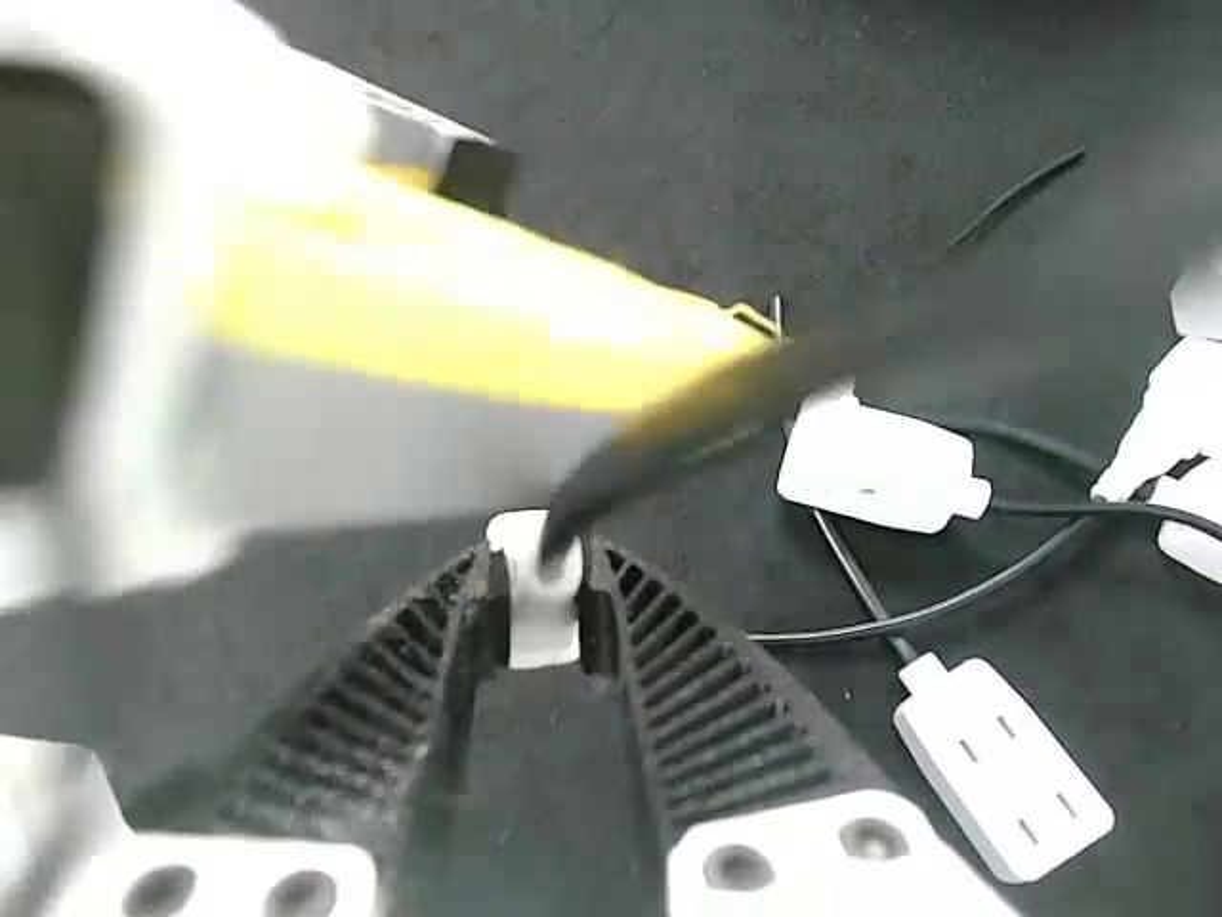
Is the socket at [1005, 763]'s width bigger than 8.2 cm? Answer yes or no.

No.

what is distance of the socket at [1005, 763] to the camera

22.1 cm.

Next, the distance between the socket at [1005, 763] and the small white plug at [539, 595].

15.7 cm.

